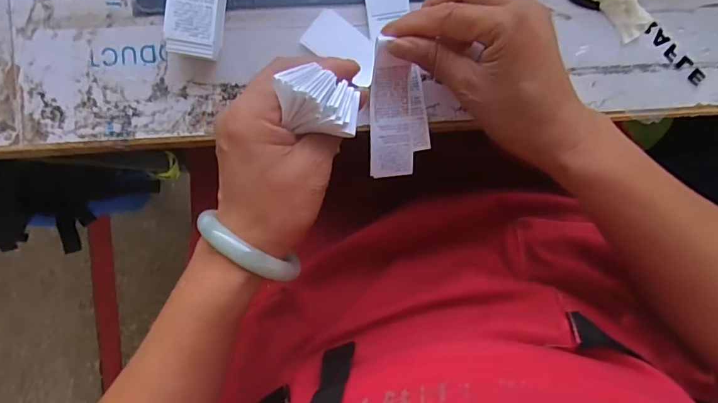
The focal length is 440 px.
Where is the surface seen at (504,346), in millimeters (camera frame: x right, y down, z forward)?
(94, 93, 288)

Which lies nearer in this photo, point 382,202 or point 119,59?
point 119,59

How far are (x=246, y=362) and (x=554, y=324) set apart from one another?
0.758 feet

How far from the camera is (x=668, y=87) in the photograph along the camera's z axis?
0.34 meters

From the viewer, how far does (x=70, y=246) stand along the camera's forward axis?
2.333 ft

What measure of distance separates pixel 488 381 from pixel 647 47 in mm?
277

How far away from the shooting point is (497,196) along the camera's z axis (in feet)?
1.23

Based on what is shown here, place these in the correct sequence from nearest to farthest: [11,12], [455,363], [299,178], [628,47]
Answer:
[299,178], [455,363], [11,12], [628,47]

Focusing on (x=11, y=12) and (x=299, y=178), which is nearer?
(x=299, y=178)

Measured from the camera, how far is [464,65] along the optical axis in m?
0.27

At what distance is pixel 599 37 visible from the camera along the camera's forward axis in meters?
0.34

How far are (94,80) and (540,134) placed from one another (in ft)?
0.99

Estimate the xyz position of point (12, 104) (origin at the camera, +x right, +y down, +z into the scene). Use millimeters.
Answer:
(-240, -68, 308)

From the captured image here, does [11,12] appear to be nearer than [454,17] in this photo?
No

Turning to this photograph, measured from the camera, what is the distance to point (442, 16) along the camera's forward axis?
26.6 cm

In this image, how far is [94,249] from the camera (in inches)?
40.85

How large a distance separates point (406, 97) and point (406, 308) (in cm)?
15.3

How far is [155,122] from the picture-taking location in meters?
0.32

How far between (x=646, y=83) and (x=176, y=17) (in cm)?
34.3

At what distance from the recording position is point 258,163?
0.780ft

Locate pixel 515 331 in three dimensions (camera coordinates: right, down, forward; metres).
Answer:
(0.103, 0.086, 0.294)

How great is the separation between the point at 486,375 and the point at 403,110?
0.18 metres

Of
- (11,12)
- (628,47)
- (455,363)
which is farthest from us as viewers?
(628,47)
